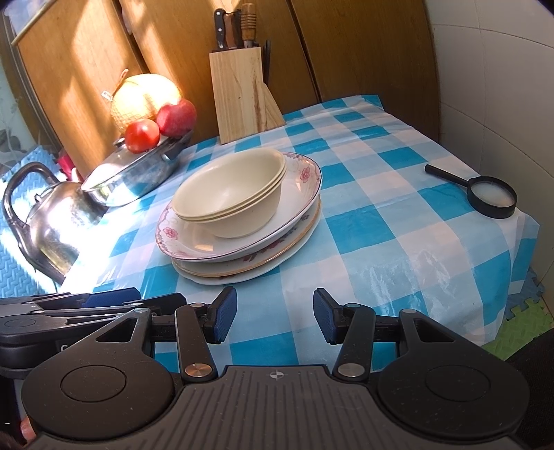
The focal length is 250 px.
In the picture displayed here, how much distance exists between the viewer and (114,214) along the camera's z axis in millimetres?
479

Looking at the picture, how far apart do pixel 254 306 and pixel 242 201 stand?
8.9cm

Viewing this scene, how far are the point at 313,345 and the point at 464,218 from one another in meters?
0.190

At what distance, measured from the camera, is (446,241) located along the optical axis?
0.200 m

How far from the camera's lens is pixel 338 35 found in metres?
0.479

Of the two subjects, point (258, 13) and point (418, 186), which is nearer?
point (418, 186)

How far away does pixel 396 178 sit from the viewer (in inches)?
11.42

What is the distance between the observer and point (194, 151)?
23.94 inches

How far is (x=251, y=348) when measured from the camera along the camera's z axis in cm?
19.1

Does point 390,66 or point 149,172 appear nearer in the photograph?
point 149,172

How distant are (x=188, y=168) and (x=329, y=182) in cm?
33.5

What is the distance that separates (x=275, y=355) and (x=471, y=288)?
0.577ft

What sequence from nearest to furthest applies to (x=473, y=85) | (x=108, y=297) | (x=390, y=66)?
(x=108, y=297) < (x=473, y=85) < (x=390, y=66)

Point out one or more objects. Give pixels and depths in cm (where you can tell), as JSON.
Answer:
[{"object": "wooden knife block", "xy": [242, 93], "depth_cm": 50.4}, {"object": "steel kettle", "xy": [48, 222]}, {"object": "top plate", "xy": [305, 177], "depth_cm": 27.3}, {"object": "lidded steel pan", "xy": [135, 170], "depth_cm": 42.9}, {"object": "magnifying glass", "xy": [490, 197]}]

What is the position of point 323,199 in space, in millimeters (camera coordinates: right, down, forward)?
(56, -40, 299)

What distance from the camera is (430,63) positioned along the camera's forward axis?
1.678ft

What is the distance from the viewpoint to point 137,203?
1.571ft

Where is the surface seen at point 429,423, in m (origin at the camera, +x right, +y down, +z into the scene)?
(0.031, 0.038, 0.034)
